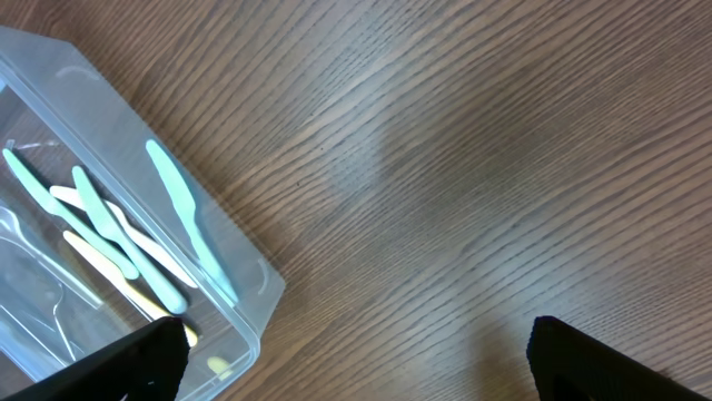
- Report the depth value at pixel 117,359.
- About 0.069 meters.
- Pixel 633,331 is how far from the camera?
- About 0.307 meters.
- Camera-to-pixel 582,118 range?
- About 0.269 meters.
